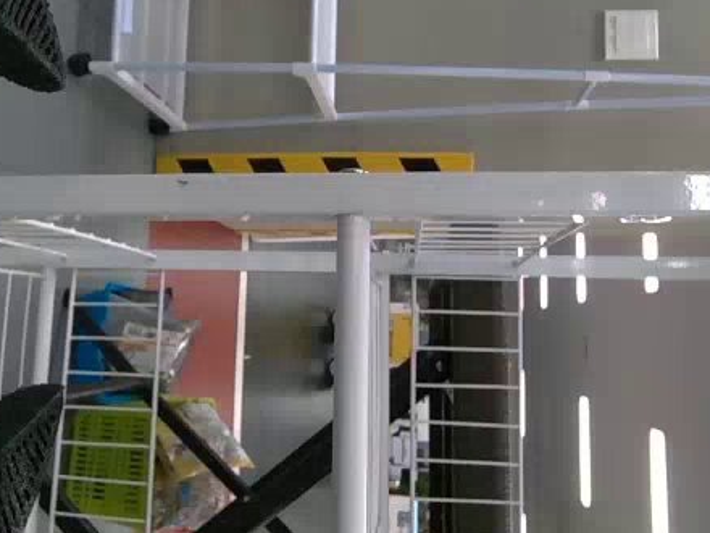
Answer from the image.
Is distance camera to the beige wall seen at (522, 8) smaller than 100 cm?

Nope.

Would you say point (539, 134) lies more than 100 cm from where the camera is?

Yep.

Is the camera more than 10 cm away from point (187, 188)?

Yep.

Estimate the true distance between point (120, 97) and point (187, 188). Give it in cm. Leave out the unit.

132

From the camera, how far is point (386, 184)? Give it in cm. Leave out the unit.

22

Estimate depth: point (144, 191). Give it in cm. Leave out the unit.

23

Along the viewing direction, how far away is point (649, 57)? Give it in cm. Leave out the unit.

147

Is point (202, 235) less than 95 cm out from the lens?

Nope.

